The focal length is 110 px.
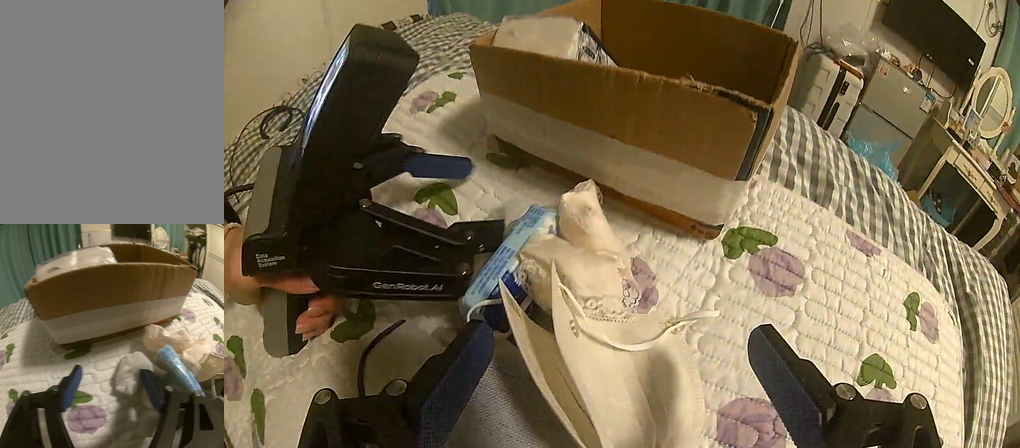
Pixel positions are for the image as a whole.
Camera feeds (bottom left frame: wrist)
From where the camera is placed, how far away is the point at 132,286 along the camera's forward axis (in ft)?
0.297

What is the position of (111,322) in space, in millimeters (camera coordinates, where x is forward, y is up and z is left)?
(121, 16, 0)

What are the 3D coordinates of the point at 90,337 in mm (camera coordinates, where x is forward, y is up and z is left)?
(135, -2, 28)

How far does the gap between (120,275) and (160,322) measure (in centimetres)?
11.1

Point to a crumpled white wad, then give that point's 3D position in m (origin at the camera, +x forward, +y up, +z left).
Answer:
(129,375), at (0.114, -0.045, -0.020)

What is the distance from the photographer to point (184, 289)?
0.375 feet

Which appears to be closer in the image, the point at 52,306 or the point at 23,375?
the point at 52,306

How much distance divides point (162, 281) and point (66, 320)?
110 millimetres

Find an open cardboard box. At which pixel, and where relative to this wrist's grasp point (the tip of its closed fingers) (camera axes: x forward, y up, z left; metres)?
[112, 293], offset (-0.038, 0.079, -0.002)

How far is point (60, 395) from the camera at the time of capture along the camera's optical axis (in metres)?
0.065

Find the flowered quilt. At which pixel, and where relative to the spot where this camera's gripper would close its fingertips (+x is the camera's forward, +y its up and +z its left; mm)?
(43,370), offset (-4, -10, 98)

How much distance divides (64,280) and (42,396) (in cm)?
9.5

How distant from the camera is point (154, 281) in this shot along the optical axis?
0.092 m

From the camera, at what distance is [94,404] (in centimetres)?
10.5

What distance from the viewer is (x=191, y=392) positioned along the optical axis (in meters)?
0.064

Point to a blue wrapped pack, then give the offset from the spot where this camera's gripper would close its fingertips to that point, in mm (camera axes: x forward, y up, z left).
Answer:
(179,370), offset (-52, 9, -62)

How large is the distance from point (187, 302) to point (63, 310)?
0.958ft

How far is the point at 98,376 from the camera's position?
0.126 m

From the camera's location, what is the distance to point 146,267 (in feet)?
0.255

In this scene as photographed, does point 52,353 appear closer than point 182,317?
Yes

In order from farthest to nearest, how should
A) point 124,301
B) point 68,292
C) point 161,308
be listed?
point 161,308 > point 124,301 > point 68,292
